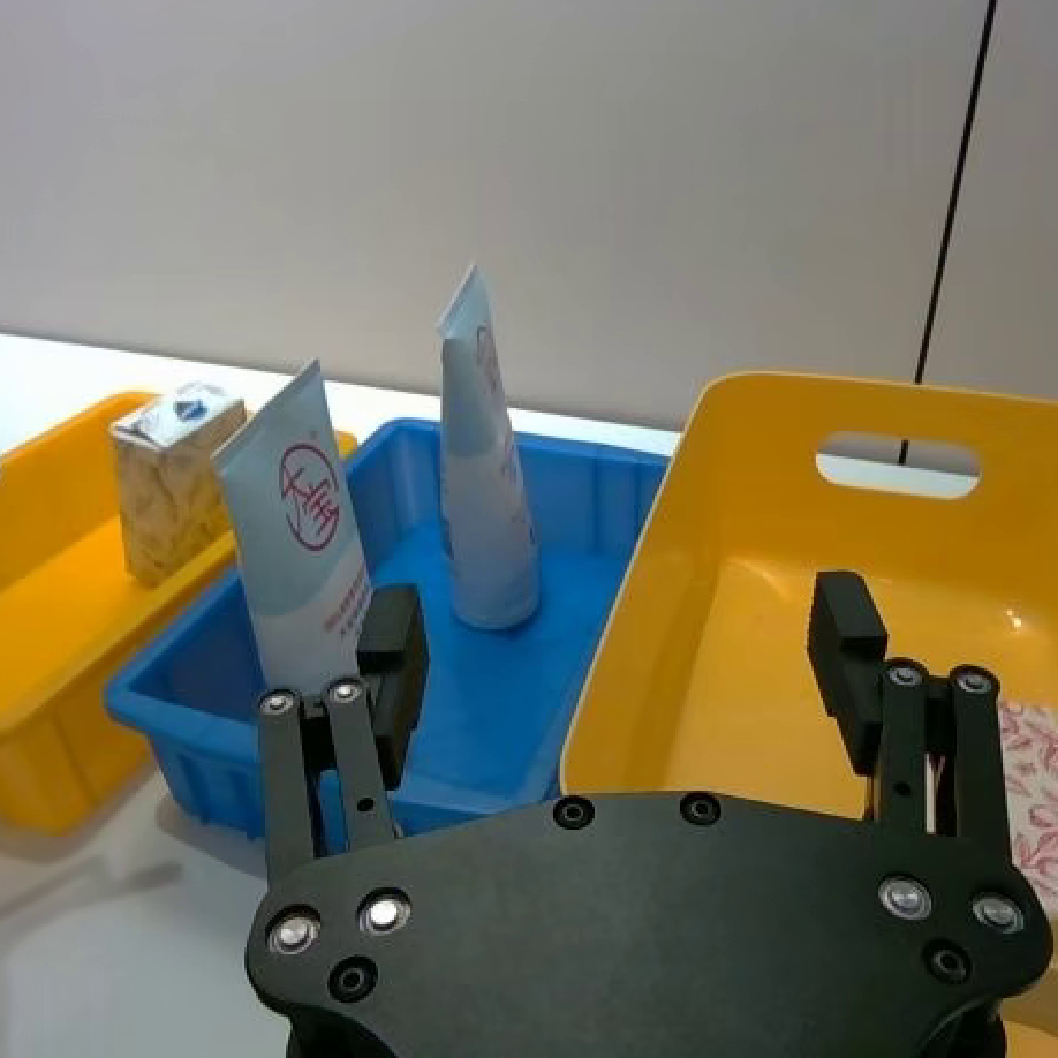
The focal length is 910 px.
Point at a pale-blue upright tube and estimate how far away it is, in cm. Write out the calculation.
Position in the image: (485, 492)
Opposite edges: (457, 291), (503, 627)
Apparent size = sqrt((503 - 457)^2 + (627 - 291)^2) = 339 px
Physical size: about 15.9 cm
Depth = focal length * physical size / apparent size = 910 * 15.9 / 339 = 42.7 cm
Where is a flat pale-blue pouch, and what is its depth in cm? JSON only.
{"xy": [303, 552], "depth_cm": 30.7}
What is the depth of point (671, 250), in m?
0.540
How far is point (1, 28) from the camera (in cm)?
61.5
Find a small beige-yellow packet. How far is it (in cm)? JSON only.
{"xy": [174, 487], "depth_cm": 42.4}
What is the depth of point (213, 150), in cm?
61.6
